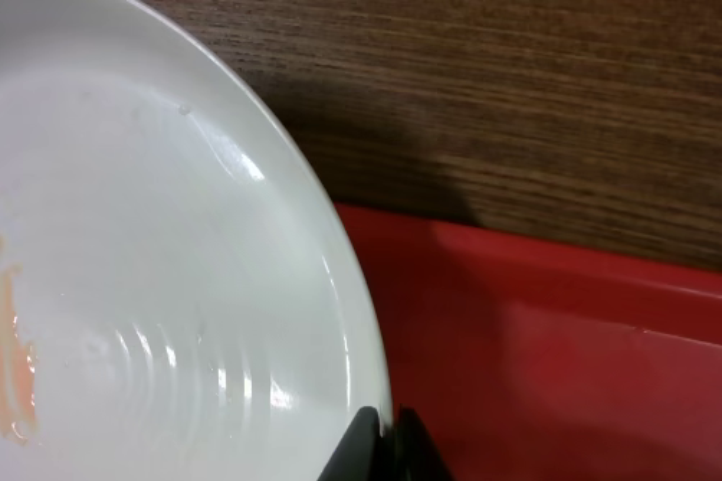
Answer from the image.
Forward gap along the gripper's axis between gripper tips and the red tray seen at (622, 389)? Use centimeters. ~1.4 centimetres
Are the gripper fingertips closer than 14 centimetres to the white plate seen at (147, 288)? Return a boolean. true
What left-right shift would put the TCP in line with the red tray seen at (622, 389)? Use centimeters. right by 5.5 centimetres
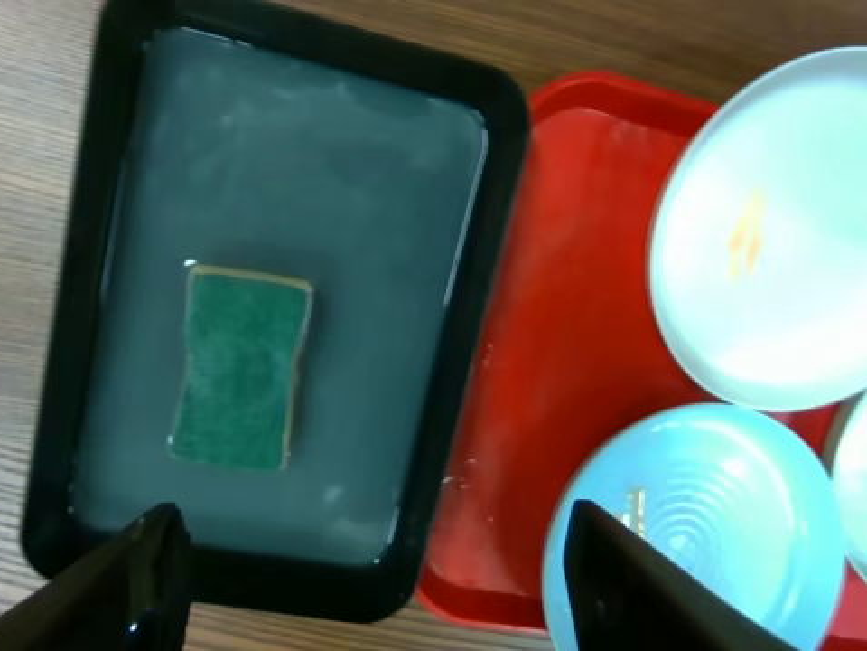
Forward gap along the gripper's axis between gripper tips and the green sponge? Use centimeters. ~16.5 centimetres
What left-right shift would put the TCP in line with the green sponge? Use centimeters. left by 6.2 centimetres
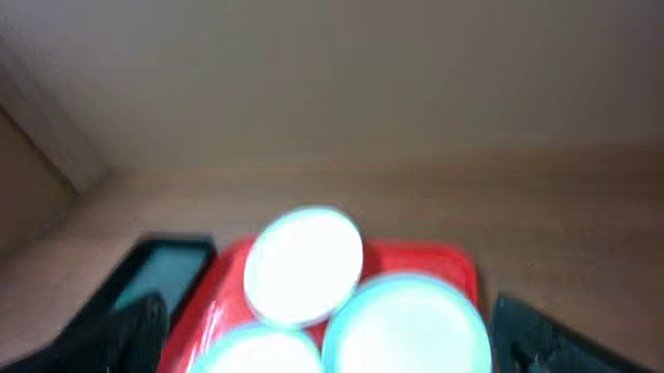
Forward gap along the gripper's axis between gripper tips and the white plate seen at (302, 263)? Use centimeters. ~35.7 centimetres
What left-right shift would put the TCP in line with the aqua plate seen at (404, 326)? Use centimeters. right by 9.1 centimetres
